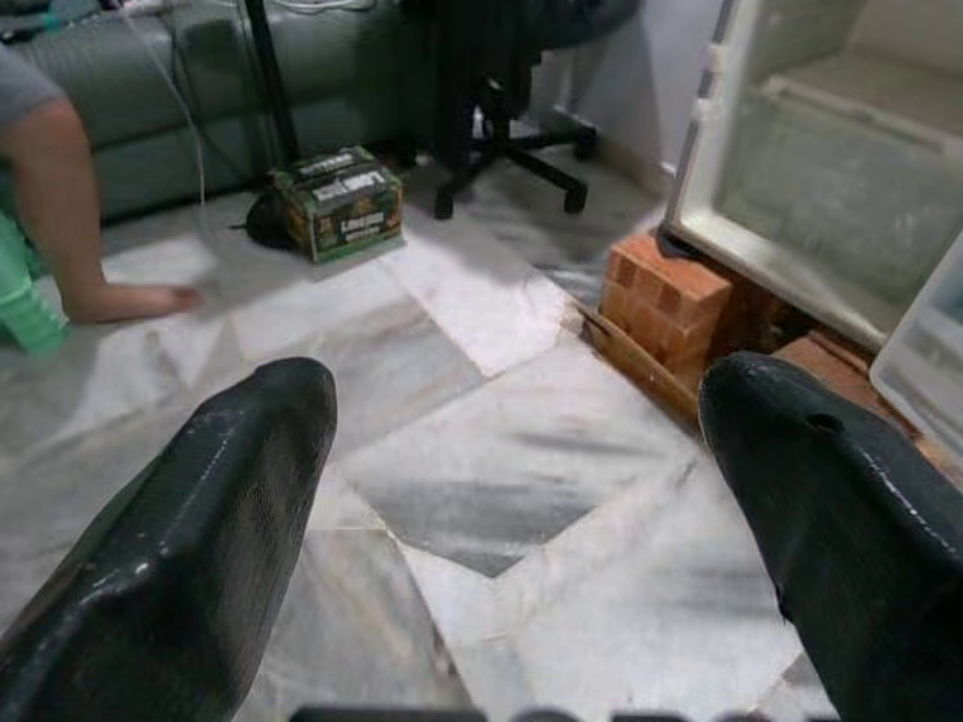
[request] how wide would u say the brown block at (686, 292) is
Round it.
[reply] Roughly 9cm
[request] Can you tell whether the small green box is broader than 10cm? Write 1 for yes and 0 for no.
[reply] 1
[request] How much length does the brown block at (686, 292) have? Round it.
[reply] Roughly 21cm
[request] Range to the small green box? Round it.
[reply] Roughly 127cm
